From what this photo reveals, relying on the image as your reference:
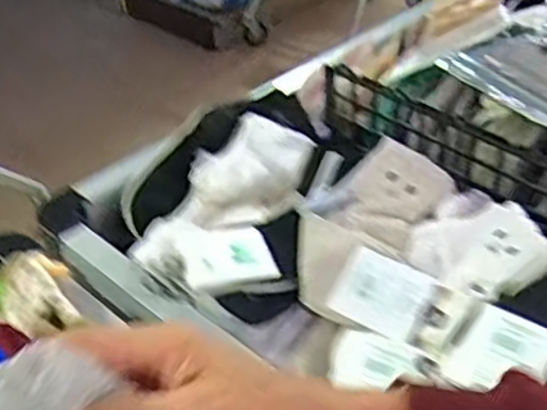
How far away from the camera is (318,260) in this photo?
64.2 centimetres

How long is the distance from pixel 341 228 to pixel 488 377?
0.18m

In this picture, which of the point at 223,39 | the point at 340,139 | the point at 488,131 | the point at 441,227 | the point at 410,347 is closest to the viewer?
the point at 410,347

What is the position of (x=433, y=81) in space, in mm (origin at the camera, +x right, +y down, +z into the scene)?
(174, -134, 815)

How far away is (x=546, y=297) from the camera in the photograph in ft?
1.97

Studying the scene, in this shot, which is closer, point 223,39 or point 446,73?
point 446,73

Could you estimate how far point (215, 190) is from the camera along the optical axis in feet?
2.49

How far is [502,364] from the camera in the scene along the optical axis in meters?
0.56

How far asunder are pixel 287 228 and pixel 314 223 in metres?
0.03

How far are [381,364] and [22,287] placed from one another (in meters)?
0.30

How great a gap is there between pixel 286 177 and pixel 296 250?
0.17 meters

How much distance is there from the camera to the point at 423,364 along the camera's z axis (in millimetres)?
580

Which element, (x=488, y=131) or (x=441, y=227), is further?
(x=488, y=131)

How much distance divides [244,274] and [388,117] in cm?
29.3

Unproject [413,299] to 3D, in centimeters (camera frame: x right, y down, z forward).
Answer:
(11.6, 7.8, 62.1)

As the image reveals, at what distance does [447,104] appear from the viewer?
79.9 cm

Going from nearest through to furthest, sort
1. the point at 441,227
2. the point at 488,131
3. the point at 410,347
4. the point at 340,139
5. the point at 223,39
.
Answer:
the point at 410,347, the point at 441,227, the point at 488,131, the point at 340,139, the point at 223,39

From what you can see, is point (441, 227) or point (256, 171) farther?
point (256, 171)

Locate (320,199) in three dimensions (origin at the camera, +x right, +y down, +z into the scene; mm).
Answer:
(45, -5, 703)

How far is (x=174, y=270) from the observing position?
63.3 centimetres

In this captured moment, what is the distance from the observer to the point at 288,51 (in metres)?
2.79

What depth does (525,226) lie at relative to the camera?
651mm

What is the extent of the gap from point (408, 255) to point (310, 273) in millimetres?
86
